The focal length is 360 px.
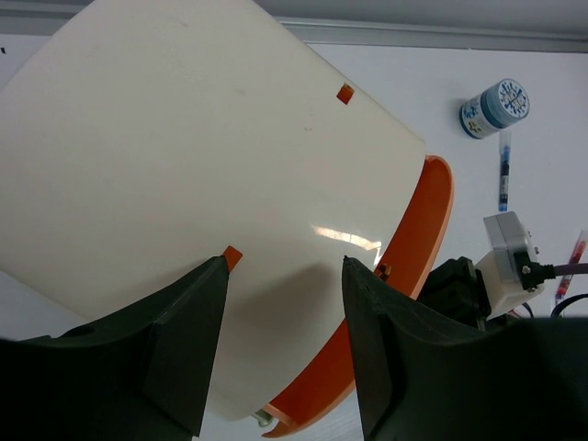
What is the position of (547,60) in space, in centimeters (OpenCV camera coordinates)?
(47.3, -30.5, 67.5)

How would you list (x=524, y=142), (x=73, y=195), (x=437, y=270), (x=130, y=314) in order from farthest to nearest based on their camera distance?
(x=524, y=142) → (x=437, y=270) → (x=73, y=195) → (x=130, y=314)

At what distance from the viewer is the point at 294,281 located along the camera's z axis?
16.3cm

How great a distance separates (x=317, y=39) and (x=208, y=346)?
47.8 cm

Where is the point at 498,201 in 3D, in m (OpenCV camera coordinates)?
(0.312, -0.030, 0.554)

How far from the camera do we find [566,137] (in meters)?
0.65

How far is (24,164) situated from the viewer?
14.2 centimetres

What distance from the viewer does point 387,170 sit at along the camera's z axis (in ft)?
0.59

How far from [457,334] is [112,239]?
136mm

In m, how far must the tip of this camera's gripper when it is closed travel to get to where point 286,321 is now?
0.03

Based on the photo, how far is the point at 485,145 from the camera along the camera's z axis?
1.864 ft

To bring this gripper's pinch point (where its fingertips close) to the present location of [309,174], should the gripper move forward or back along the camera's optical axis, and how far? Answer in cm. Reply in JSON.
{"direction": "forward", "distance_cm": 1.9}

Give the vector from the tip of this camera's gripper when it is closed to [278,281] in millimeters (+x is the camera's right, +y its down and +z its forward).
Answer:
(-2, 9, 13)

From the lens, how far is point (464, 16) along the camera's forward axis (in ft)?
1.97

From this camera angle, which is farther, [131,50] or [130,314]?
[131,50]

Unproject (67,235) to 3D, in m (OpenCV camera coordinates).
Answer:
(-0.095, 0.006, 0.147)

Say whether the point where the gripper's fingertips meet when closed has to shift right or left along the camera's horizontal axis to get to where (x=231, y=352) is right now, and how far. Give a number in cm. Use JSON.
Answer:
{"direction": "left", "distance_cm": 2.3}

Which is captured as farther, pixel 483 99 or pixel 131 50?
pixel 483 99

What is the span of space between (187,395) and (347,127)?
137 millimetres

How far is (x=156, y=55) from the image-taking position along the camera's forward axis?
0.16m

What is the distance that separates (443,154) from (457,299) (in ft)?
1.03

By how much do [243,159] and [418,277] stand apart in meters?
0.11

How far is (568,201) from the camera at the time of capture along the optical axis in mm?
616

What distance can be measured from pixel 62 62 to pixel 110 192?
0.183ft

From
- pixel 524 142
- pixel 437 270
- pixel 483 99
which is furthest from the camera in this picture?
pixel 524 142

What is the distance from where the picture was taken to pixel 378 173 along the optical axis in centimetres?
17.9

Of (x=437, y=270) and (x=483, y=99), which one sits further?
(x=483, y=99)
